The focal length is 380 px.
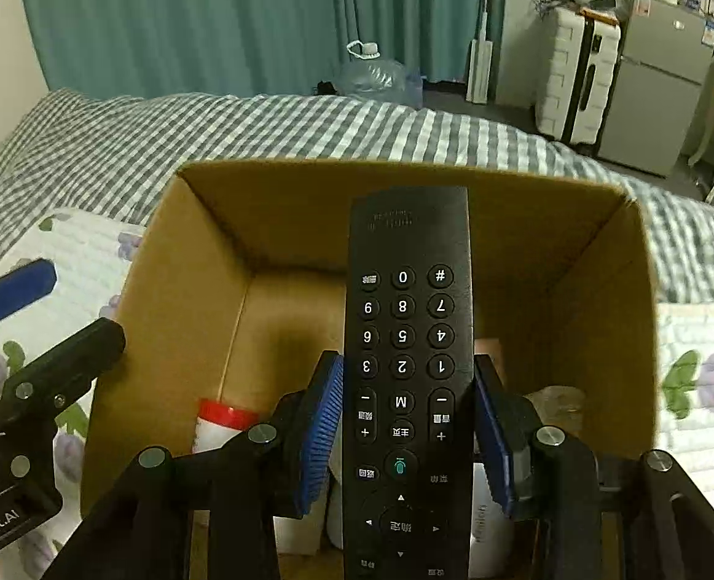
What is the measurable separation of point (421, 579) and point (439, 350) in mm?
72

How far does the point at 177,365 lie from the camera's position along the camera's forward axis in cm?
18.6

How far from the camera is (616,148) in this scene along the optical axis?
1.281 m

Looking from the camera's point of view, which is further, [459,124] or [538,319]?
[459,124]

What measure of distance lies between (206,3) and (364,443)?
1.470 meters

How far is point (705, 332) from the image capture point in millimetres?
175

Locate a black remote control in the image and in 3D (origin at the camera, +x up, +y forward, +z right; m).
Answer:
[407,392], at (-0.030, 0.108, 0.014)

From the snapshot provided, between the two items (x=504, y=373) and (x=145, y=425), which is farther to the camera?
(x=504, y=373)

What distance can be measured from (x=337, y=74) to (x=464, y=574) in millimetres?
1619

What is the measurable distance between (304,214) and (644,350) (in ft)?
0.559

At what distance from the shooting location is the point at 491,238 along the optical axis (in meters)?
0.183

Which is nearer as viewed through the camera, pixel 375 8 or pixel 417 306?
pixel 417 306

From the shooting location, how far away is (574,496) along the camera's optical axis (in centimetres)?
5.3

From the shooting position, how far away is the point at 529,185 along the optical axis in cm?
14.2

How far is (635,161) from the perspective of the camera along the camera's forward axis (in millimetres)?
1278

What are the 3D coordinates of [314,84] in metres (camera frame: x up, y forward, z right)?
(1.073, 1.788, -0.250)

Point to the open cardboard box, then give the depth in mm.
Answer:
(296, 208), 192 mm

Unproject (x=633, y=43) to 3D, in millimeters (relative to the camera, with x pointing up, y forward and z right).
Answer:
(927, 910, 1012)

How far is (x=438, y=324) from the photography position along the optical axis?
0.369ft
